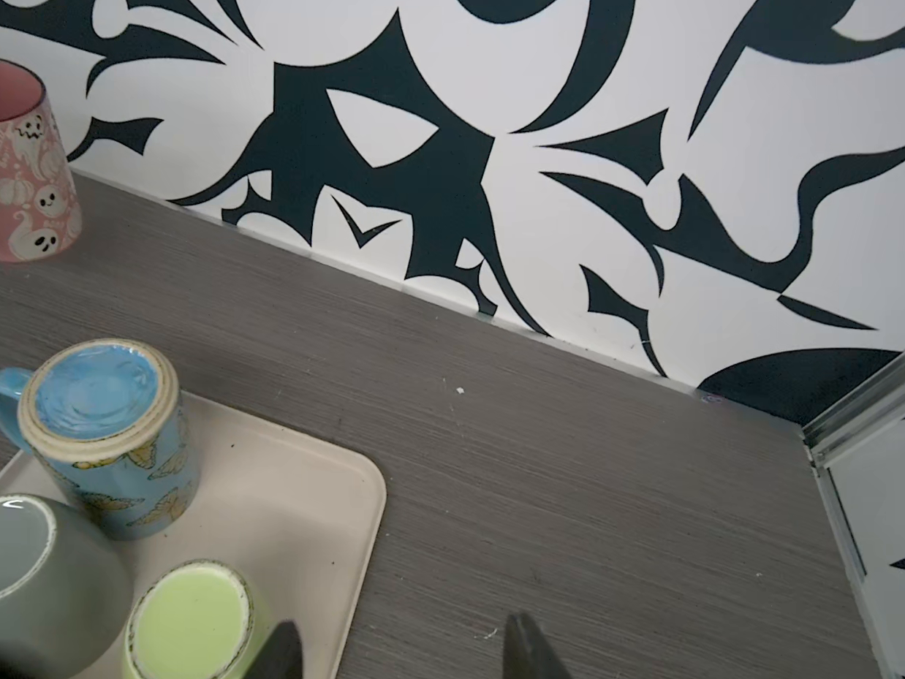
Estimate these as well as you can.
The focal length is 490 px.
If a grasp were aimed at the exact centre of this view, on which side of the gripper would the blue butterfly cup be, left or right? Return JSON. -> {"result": "left"}
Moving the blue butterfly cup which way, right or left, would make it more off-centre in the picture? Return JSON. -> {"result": "left"}
